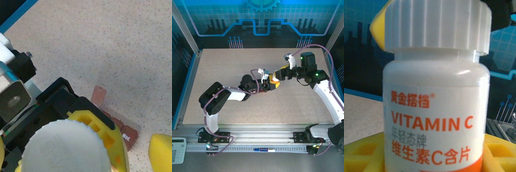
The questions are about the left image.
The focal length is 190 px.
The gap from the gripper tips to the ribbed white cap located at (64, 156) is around 1cm.
